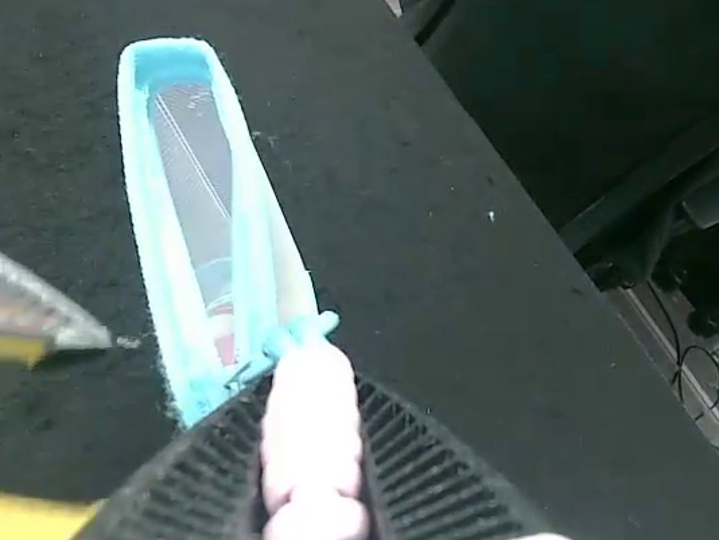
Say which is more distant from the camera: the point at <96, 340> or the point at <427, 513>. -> The point at <96, 340>.
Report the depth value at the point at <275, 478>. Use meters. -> 0.098 m.
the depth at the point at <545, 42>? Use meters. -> 0.685 m.
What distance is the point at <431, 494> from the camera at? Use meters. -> 0.092 m.
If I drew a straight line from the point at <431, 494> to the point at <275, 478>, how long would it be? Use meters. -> 0.025 m.
